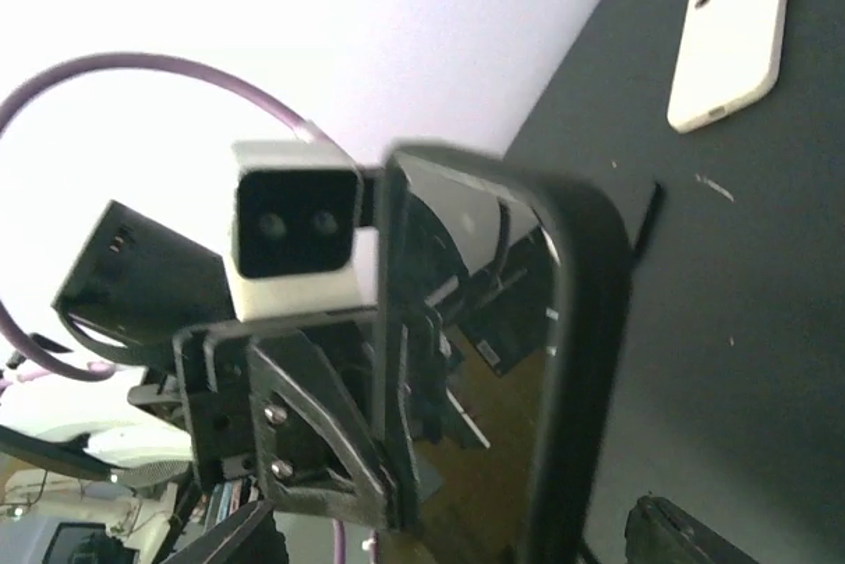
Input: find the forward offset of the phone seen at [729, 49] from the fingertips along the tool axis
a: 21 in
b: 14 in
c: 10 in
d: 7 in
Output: b
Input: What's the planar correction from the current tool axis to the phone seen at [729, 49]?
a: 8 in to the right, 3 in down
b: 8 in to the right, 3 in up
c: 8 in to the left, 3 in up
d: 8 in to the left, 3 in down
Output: b
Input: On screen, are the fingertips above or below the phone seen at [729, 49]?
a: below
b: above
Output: a
